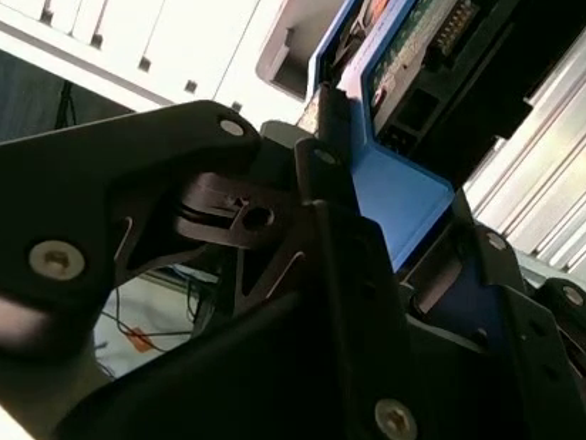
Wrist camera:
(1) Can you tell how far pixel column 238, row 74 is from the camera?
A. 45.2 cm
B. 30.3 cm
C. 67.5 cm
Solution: A.
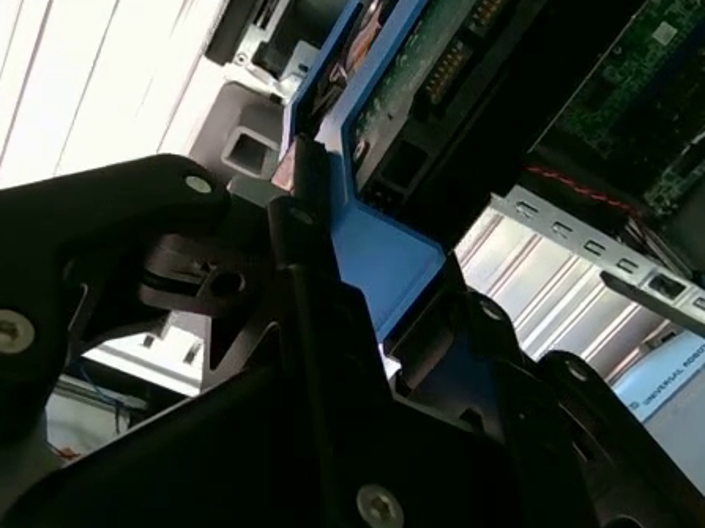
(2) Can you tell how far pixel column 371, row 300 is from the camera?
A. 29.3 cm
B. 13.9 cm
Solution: B.
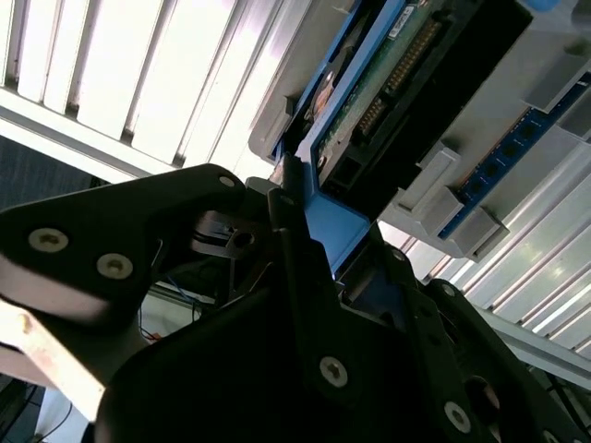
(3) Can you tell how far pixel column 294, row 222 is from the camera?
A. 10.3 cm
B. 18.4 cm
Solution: A.
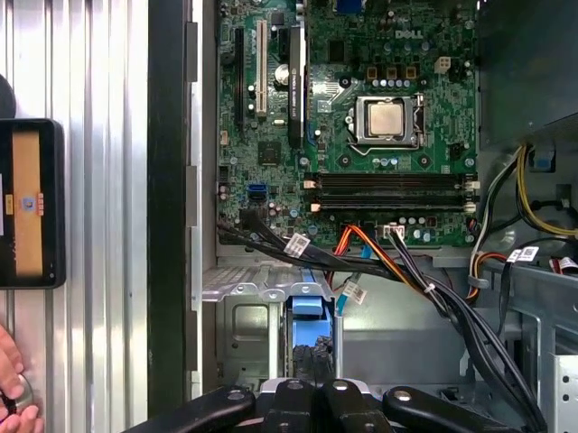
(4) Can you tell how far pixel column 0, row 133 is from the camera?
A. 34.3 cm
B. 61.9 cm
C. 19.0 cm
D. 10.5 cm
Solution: A.
